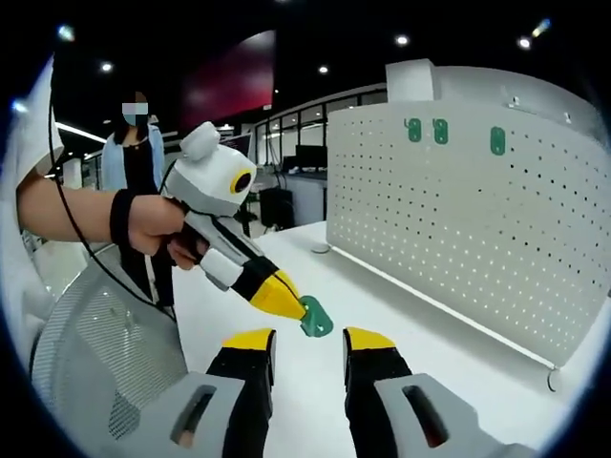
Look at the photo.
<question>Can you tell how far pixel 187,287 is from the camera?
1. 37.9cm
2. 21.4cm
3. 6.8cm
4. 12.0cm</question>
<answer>1. 37.9cm</answer>
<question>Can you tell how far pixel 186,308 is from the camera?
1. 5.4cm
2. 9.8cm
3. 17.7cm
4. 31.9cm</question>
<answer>4. 31.9cm</answer>
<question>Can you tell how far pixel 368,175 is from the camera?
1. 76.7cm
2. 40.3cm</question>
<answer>2. 40.3cm</answer>
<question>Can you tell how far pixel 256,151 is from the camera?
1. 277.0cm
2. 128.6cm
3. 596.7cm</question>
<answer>3. 596.7cm</answer>
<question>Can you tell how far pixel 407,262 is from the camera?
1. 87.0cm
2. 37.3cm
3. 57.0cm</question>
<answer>2. 37.3cm</answer>
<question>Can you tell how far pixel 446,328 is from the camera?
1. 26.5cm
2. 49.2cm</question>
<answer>1. 26.5cm</answer>
